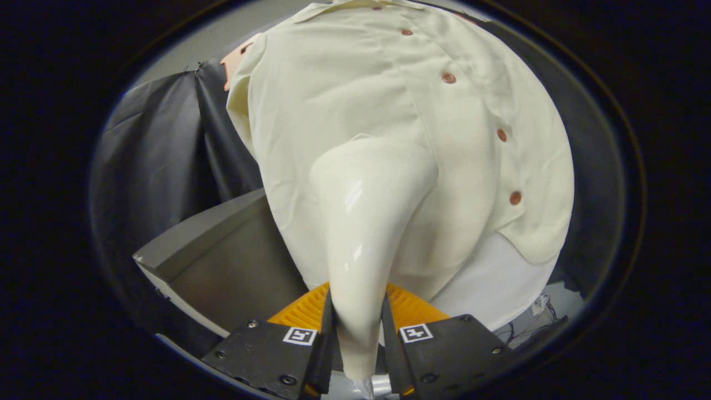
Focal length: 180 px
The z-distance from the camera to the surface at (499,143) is thirteen centimetres.
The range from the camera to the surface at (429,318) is eight centimetres.
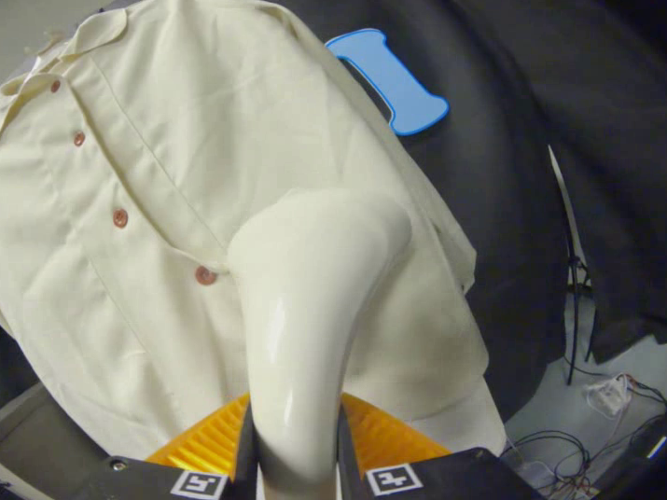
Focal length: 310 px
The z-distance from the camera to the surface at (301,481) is eight centimetres.
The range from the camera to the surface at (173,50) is eighteen centimetres.
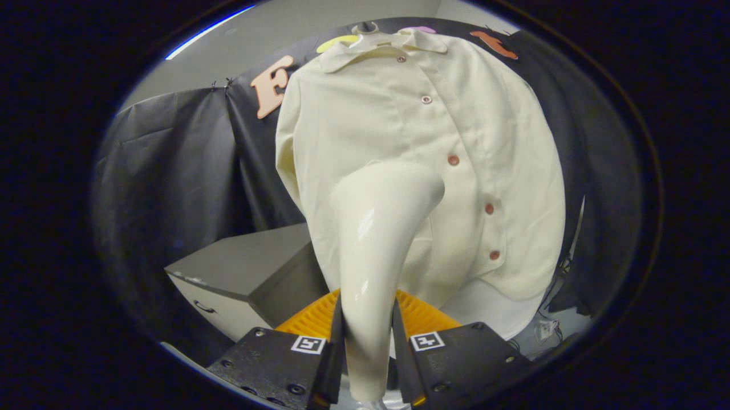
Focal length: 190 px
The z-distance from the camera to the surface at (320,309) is ten centimetres.
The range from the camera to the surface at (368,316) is ten centimetres.
